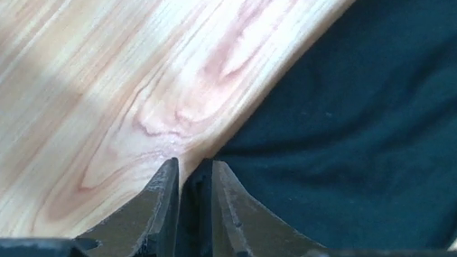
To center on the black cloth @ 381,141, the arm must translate right.
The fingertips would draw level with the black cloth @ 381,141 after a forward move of 1.9 inches.
